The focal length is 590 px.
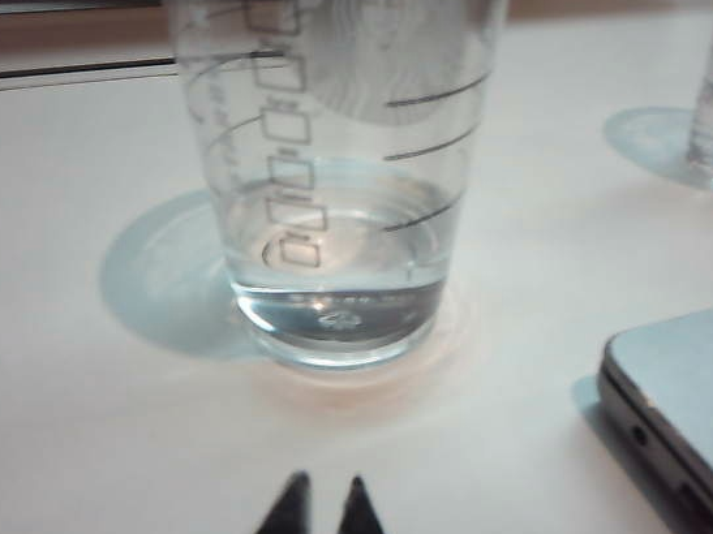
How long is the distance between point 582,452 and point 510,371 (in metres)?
0.031

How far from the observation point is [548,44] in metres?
0.458

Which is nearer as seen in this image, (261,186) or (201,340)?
(261,186)

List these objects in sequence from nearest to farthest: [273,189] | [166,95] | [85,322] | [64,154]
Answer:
[273,189]
[85,322]
[64,154]
[166,95]

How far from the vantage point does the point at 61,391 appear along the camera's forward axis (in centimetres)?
16.8

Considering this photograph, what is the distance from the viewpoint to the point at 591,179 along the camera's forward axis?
0.280m

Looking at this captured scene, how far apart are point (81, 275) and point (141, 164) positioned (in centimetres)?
8.2

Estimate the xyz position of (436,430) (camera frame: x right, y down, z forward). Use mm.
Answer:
(22, 44, 159)

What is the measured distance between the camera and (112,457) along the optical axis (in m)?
0.151

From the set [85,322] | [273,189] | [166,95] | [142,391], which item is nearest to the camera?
[273,189]

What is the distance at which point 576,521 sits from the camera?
0.455ft

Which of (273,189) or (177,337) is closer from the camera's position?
(273,189)

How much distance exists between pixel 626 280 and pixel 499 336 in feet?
0.204

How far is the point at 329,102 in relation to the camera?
0.122 meters

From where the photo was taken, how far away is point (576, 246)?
0.233 m

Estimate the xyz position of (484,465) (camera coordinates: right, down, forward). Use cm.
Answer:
(3.3, 5.1, 15.1)

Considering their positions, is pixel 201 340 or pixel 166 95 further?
pixel 166 95

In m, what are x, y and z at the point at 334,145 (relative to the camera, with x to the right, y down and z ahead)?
(-0.005, -0.027, 0.130)

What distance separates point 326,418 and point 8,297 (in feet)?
0.379

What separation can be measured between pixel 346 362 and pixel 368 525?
0.309ft

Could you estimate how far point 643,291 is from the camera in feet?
0.690

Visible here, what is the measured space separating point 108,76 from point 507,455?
0.326 meters

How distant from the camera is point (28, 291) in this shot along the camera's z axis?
203mm
